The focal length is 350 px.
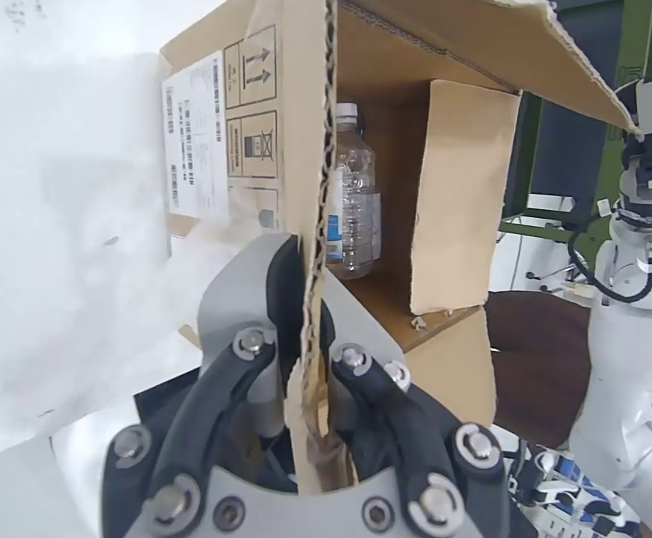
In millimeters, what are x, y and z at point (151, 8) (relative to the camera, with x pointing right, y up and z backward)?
(-136, 203, -256)

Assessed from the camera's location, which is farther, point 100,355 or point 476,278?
point 476,278

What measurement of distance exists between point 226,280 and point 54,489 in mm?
1111

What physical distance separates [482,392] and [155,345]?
1.122ft

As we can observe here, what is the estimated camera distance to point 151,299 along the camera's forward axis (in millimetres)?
313

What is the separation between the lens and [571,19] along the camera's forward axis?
1.059 metres

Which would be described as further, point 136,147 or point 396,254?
point 396,254

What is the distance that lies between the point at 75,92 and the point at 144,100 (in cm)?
4.9

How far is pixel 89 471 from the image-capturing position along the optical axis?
1.834 ft

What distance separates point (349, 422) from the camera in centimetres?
8.7

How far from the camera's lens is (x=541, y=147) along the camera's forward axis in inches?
50.78

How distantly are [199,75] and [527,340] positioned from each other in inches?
39.57

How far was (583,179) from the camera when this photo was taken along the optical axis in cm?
121.8

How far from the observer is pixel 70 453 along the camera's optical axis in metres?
0.555

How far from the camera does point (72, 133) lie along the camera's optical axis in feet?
0.796

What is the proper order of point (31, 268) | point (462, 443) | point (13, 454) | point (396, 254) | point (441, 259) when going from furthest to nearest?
1. point (13, 454)
2. point (396, 254)
3. point (441, 259)
4. point (31, 268)
5. point (462, 443)

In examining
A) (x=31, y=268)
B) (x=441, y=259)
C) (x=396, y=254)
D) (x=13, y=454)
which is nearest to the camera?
(x=31, y=268)

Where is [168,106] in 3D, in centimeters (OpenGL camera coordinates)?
(-12.5, 12.9, -26.8)

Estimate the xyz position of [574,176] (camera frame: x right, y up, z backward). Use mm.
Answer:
(874, 325, -1239)

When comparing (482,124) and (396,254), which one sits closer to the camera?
(482,124)

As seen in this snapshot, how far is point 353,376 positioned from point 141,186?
0.274 m

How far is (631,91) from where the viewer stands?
308mm

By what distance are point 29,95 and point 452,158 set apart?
1.118ft
